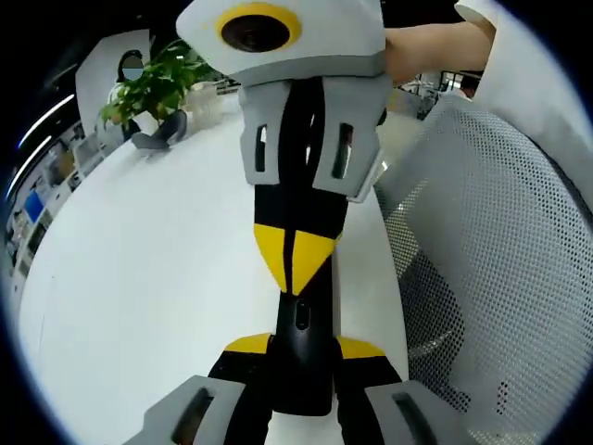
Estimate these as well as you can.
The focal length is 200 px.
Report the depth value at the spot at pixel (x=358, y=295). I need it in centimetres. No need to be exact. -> roughly 15 centimetres
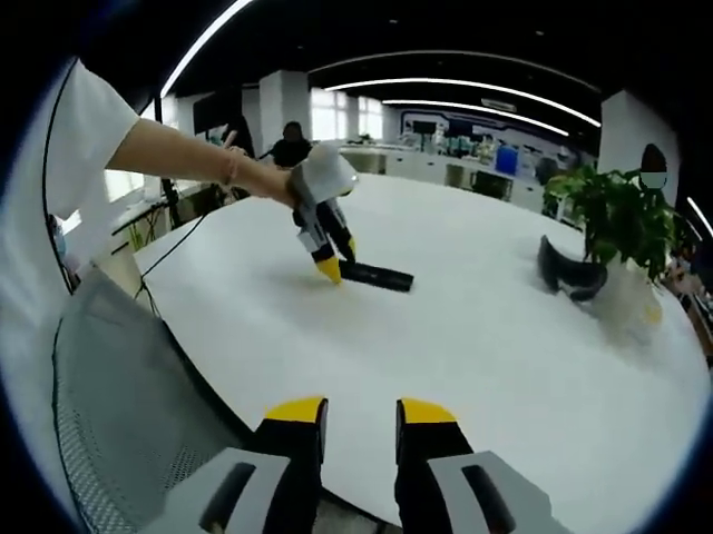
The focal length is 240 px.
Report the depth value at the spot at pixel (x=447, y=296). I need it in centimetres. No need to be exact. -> roughly 35 centimetres
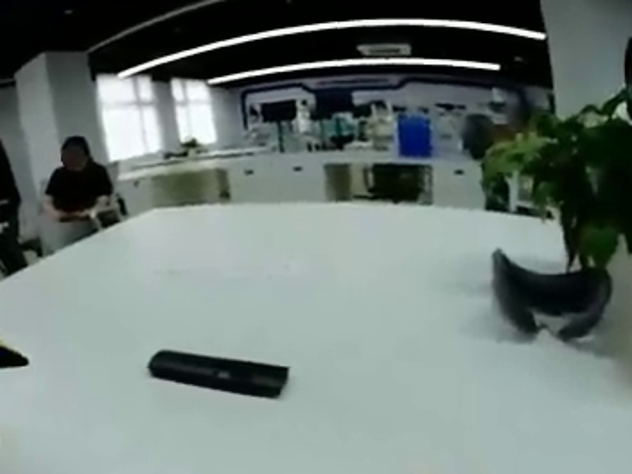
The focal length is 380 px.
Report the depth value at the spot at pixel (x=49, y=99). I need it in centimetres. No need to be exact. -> roughly 256 centimetres
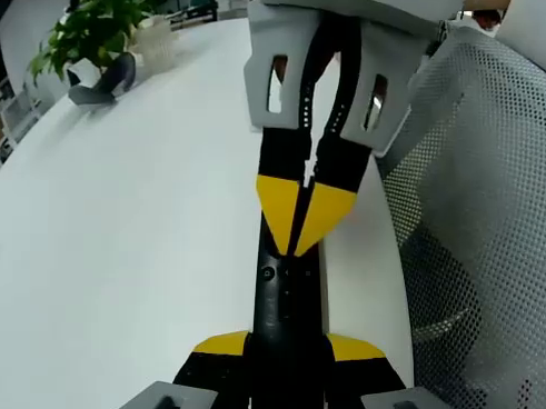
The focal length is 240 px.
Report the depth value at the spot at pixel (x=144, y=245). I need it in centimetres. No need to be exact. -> roughly 17 centimetres
